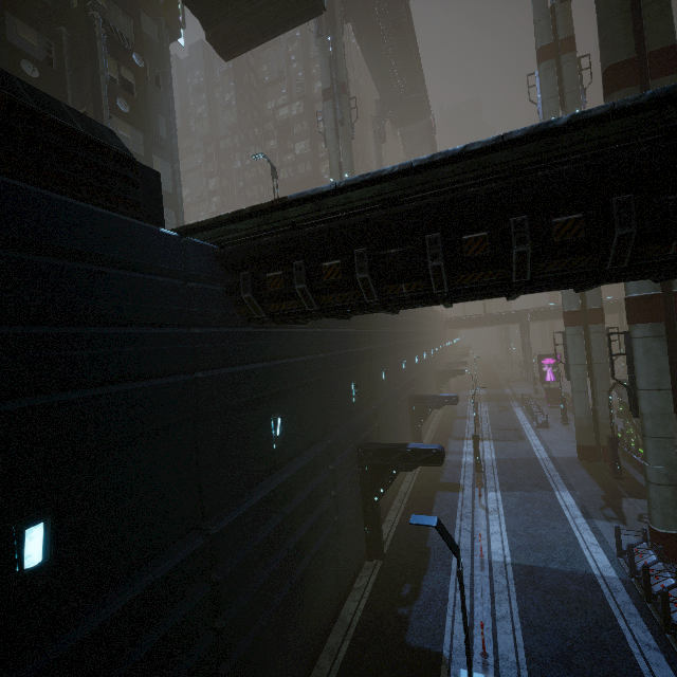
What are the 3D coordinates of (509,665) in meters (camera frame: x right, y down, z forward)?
(4.79, 9.19, 9.50)

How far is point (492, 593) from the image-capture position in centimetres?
1217

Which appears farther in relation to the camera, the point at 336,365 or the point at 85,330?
the point at 336,365

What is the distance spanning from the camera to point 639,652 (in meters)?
9.55

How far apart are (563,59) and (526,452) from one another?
2726cm

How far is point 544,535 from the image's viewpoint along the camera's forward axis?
49.9 ft

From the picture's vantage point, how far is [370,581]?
13352 millimetres

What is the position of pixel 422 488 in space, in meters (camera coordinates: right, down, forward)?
(5.24, 9.32, 21.08)

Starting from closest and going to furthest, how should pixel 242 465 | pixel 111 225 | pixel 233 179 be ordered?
pixel 111 225 < pixel 242 465 < pixel 233 179

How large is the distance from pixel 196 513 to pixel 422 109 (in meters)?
56.5

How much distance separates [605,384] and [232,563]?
24.7m

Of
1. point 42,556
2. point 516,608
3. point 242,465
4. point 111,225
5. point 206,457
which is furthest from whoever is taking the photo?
point 516,608

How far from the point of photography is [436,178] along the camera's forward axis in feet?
19.0

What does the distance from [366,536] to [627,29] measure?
22.6 meters

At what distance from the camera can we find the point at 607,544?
46.7ft

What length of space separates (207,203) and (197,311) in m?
59.2

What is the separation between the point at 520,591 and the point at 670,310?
11.6 meters

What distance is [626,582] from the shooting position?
12094mm

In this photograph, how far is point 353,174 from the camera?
92.9 feet

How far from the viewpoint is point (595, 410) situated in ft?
72.6

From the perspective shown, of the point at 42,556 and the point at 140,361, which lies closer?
the point at 42,556

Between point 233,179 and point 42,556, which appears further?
point 233,179

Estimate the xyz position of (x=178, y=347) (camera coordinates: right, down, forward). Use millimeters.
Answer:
(-3046, 171, 6434)
